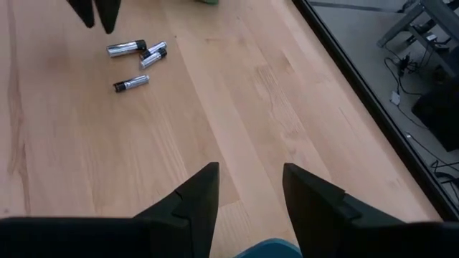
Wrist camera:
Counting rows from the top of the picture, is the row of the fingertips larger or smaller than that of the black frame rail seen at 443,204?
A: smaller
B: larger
A
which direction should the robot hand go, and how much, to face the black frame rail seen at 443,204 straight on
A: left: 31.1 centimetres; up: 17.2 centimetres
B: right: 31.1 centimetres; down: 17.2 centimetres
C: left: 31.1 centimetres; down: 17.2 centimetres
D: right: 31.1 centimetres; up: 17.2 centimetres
B
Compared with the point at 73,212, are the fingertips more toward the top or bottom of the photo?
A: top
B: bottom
A
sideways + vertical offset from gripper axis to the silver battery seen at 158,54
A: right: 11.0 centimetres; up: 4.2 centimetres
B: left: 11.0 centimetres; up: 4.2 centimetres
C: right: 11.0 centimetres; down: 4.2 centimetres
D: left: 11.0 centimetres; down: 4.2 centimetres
B
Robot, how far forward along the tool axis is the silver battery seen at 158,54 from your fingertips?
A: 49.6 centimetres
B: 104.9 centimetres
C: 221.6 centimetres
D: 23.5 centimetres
D
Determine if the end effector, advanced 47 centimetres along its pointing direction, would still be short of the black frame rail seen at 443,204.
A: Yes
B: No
B
